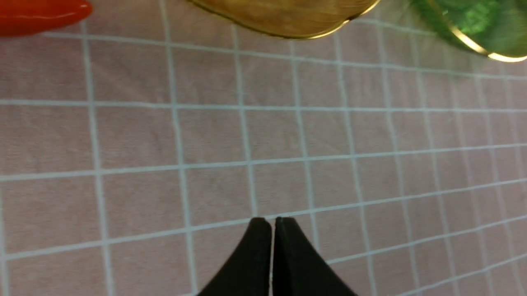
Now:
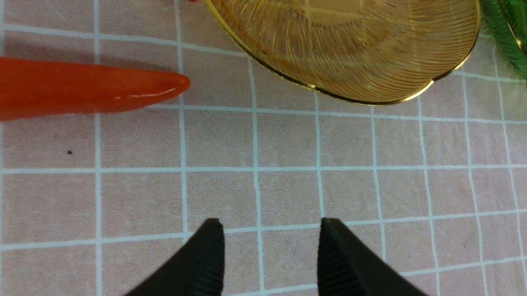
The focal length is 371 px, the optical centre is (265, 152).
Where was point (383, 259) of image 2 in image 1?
[310, 194]
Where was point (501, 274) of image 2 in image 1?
[420, 208]
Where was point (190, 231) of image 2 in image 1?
[103, 168]
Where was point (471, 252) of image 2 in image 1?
[392, 188]
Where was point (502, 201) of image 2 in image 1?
[419, 141]
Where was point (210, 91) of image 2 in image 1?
[118, 23]
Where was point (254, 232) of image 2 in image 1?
[176, 170]
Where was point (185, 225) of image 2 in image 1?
[96, 162]
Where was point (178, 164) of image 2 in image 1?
[85, 98]
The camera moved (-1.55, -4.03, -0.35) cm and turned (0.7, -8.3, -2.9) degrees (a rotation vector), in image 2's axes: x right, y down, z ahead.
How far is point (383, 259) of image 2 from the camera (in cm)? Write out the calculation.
Match in image 1: (310, 194)
Lens distortion: small
Without the rotation = (310, 194) rotated by (-0.7, 8.3, 2.9) degrees = (364, 204)
Disparity in y = 204 - 259 = -55 px
Pixels from centre = 204 - 152 = 52 px
Depth = (focal length · move down - pixels from centre · move ahead) / disparity = (371 · (-4.03) - 52 · (-0.35)) / (-55) = (-1495.13 - (-18.2)) / (-55) = -1476.93 / (-55) = 26.9 cm
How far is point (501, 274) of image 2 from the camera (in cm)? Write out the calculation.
Match in image 1: (420, 208)
Lens distortion: small
Without the rotation = (420, 208) rotated by (-0.7, 8.3, 2.9) degrees = (485, 227)
Disparity in y = 227 - 274 = -47 px
Pixels from centre = 227 - 152 = 75 px
Depth = (focal length · move down - pixels from centre · move ahead) / disparity = (371 · (-4.03) - 75 · (-0.35)) / (-47) = (-1495.13 - (-26.25)) / (-47) = -1468.88 / (-47) = 31.3 cm
